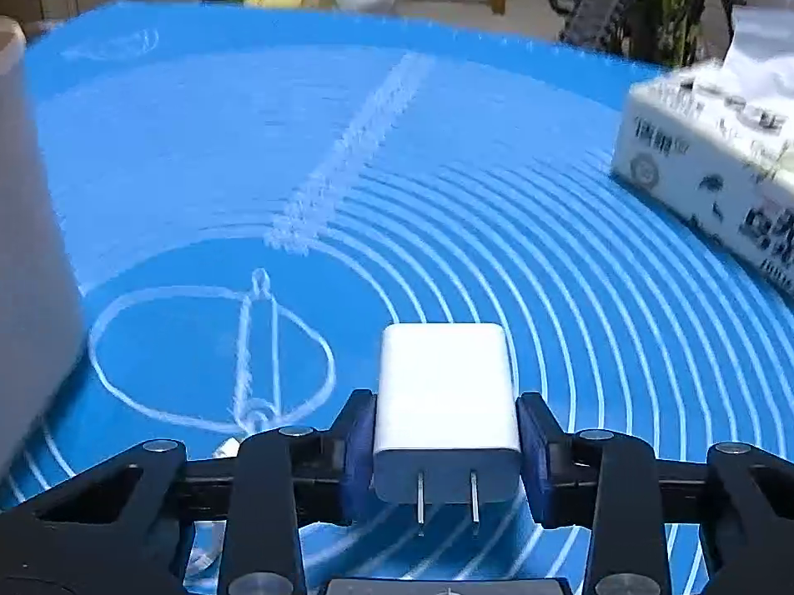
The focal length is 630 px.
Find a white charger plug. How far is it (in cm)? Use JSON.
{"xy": [444, 427], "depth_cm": 11.9}
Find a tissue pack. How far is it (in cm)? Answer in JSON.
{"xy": [765, 193], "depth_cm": 24.5}
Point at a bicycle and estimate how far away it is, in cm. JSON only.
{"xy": [640, 8], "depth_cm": 58.1}
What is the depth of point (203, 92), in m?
0.360
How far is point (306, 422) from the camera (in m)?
0.193
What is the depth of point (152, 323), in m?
0.219
